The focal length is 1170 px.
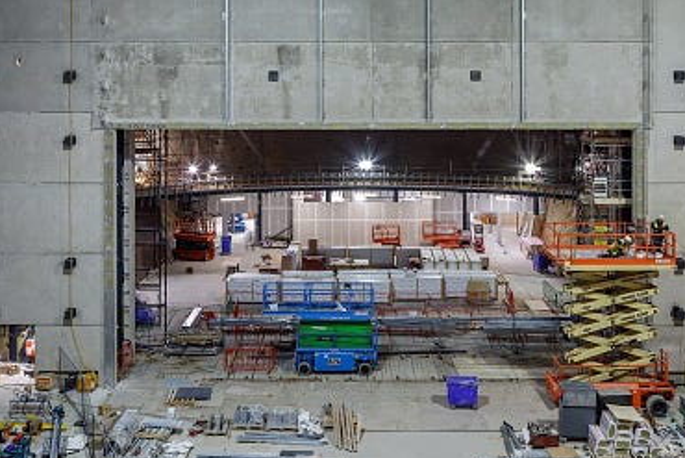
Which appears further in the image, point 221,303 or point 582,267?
point 221,303

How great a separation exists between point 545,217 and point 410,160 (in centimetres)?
678

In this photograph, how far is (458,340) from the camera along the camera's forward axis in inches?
1388

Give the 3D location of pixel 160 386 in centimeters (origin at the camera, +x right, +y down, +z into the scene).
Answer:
(-458, 395, 2949)

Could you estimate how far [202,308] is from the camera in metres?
40.2

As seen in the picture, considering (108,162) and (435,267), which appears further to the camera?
(435,267)

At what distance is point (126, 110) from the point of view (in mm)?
29288

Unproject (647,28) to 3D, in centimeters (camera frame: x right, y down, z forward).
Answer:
(754, -494, 2907)

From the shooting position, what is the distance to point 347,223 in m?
53.6

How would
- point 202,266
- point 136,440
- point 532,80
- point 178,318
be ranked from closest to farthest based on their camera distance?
point 136,440 → point 532,80 → point 178,318 → point 202,266

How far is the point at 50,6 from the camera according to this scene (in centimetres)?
2925

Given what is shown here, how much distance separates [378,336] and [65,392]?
10.5 m

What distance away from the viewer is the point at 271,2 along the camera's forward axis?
2918 centimetres

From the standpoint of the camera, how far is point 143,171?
50.7 metres

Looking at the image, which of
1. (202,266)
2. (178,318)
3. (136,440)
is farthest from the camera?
(202,266)

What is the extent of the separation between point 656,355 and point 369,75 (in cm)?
994

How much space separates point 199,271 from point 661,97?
25822 mm

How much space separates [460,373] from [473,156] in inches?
981

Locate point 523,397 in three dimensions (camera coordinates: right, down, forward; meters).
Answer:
(4.41, 4.12, 28.46)

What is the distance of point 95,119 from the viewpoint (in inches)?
1155

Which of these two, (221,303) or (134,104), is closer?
(134,104)

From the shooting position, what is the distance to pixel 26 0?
29.3m

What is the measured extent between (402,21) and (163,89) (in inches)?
242
